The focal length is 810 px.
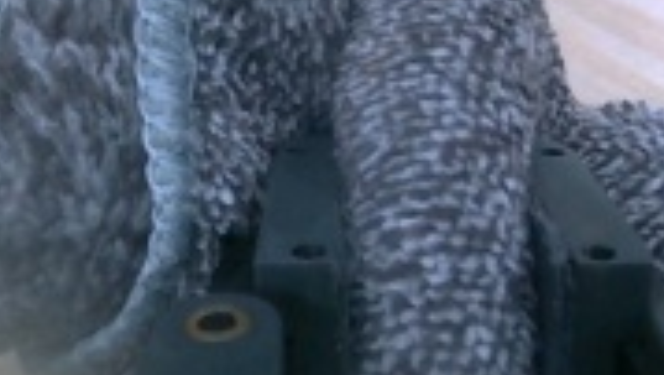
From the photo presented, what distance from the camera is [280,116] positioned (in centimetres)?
8.1

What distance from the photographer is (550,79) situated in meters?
0.093

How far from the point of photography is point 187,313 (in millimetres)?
65

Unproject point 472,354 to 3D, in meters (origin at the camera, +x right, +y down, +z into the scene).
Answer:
(0.011, 0.013, 0.066)

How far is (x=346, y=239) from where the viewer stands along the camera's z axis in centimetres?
7.2

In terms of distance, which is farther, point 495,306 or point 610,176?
point 610,176

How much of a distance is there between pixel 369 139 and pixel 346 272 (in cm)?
1.3

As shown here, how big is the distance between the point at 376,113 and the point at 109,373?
38 mm

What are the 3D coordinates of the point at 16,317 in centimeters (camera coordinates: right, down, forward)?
(-2.9, 1.2, 7.5)

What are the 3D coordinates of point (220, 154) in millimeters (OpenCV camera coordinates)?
(-11, -3, 78)

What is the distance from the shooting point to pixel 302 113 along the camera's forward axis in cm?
8.2

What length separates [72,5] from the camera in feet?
0.242

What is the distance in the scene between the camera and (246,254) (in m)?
0.078

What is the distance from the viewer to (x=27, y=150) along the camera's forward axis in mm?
72

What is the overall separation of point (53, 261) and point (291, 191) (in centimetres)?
2.3

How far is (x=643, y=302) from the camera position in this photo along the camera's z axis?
0.068 metres

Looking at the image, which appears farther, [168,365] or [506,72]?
[506,72]
